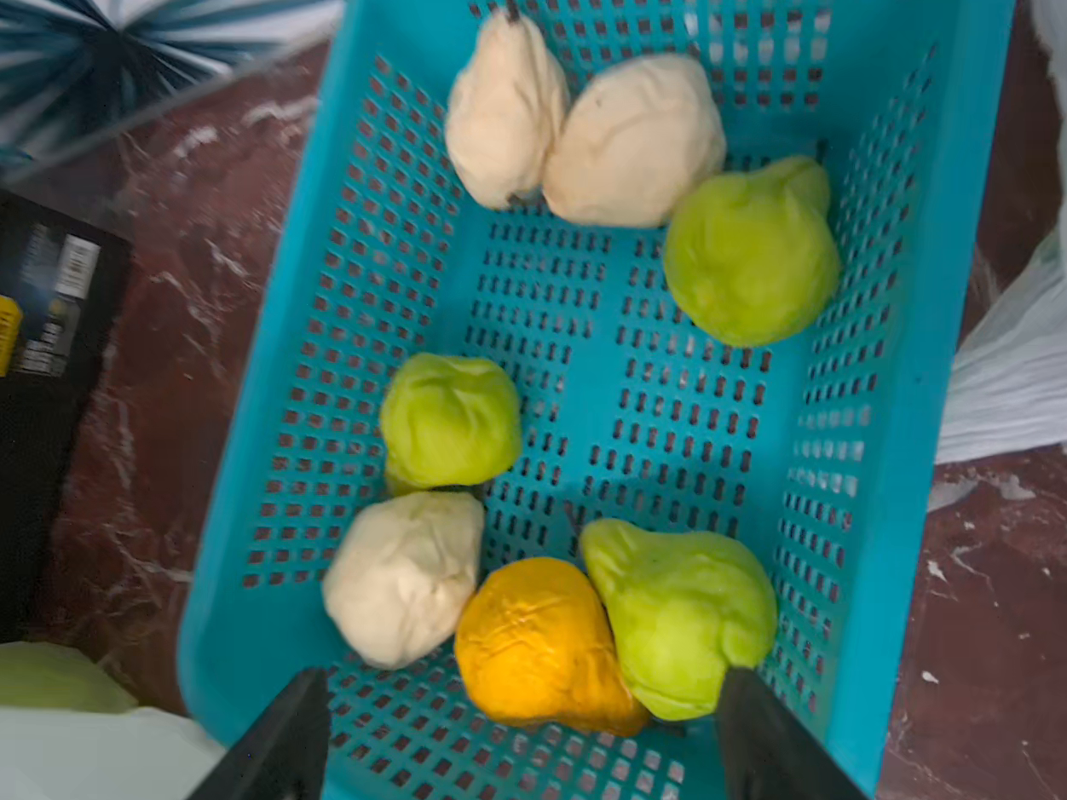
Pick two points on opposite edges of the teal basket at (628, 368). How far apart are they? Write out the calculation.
Real span: about 26.6 cm
Opposite edges: (265, 303), (938, 424)
Span in the image = sqrt((938 - 265)^2 + (424 - 303)^2) = 684 px
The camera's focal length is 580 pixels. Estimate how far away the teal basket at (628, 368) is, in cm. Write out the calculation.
Depth = focal length * real span / span in the image = 580 * 26.6 / 684 = 22.6 cm
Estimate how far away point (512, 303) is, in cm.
33.5
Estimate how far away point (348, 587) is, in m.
0.27
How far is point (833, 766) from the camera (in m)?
0.07
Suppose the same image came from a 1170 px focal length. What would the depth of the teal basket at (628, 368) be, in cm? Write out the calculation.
Depth = focal length * real span / span in the image = 1170 * 26.6 / 684 = 45.5 cm
